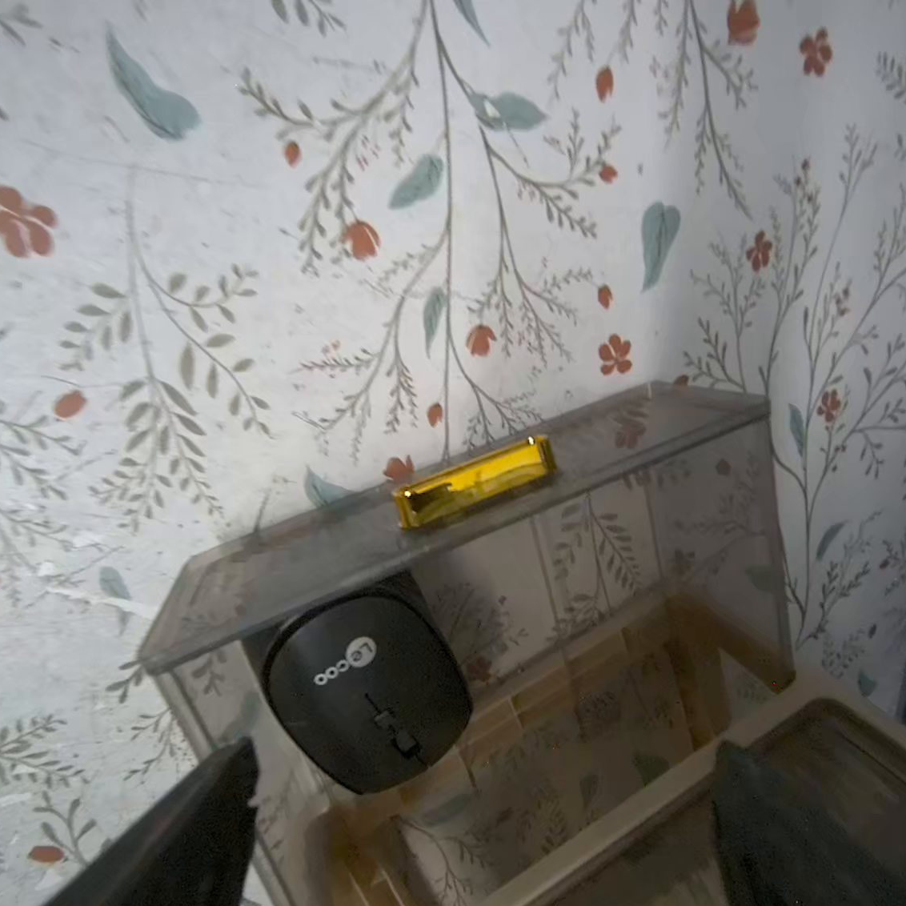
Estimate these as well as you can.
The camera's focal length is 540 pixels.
[INFO] hand lateral shift for the black mouse: Left: 4.2 centimeters.
[INFO] the black mouse forward separation from fingertips along the gripper's pointing direction: 6.3 centimeters.
